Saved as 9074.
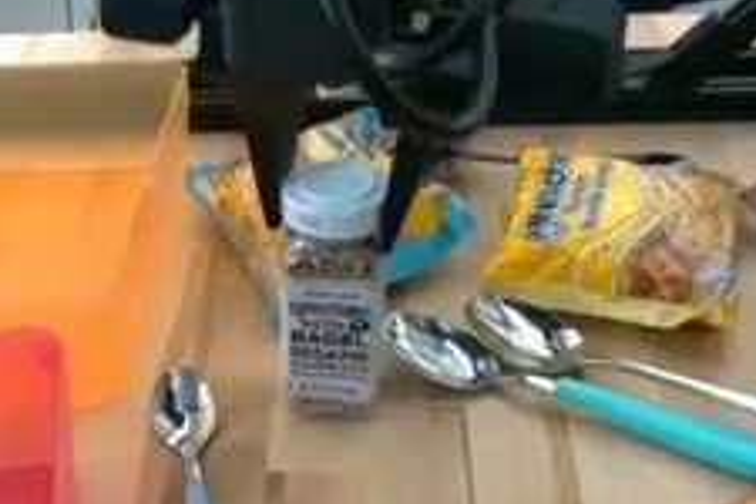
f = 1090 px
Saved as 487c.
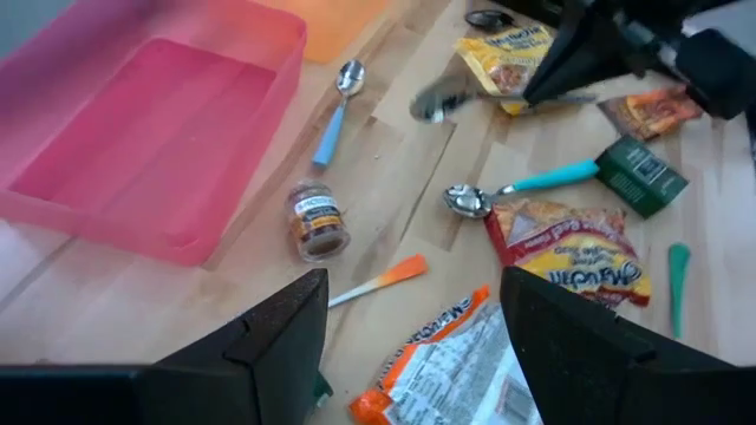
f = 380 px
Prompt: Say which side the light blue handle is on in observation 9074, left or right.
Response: Left

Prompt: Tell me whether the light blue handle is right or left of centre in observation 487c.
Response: Right

